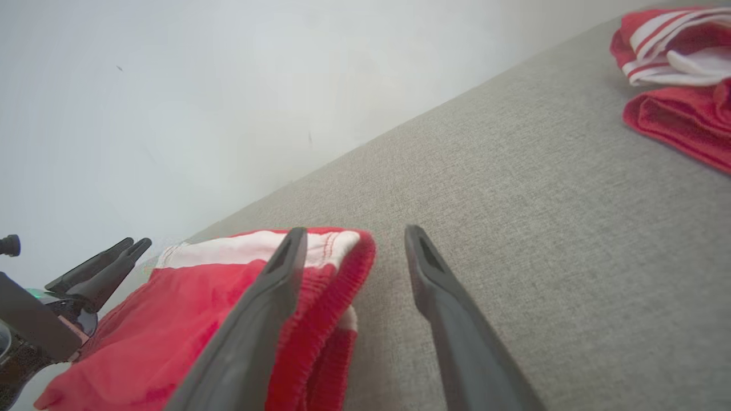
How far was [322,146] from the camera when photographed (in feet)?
1.628

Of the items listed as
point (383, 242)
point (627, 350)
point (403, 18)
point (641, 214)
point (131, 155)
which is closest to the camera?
point (627, 350)

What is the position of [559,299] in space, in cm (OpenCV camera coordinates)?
(7.6, 2.8, 10.8)

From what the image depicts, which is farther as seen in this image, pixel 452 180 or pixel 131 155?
pixel 131 155

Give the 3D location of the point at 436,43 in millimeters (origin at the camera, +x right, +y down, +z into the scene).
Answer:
(103, -274, 409)

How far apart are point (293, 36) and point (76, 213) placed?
1.882 feet

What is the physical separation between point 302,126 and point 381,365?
43.8 centimetres

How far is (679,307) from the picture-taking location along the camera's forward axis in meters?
0.089

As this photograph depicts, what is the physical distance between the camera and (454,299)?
7.7 centimetres

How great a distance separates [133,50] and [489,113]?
20.27 inches

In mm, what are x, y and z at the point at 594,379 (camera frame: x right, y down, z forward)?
(74, 49, 88)

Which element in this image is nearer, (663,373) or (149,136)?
(663,373)

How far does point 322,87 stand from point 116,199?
47.2cm

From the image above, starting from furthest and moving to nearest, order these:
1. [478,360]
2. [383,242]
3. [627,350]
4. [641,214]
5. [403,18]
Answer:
1. [403,18]
2. [383,242]
3. [641,214]
4. [627,350]
5. [478,360]

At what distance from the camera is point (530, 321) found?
10.8 cm

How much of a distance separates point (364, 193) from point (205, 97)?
381 mm

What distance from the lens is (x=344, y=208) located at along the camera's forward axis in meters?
0.228

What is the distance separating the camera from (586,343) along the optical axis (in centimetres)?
9.5

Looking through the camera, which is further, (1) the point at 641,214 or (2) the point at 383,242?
(2) the point at 383,242

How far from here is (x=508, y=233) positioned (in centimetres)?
13.9

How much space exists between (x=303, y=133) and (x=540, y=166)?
1.327 feet

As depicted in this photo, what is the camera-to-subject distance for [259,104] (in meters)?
0.454

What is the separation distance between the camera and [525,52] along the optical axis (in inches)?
16.41
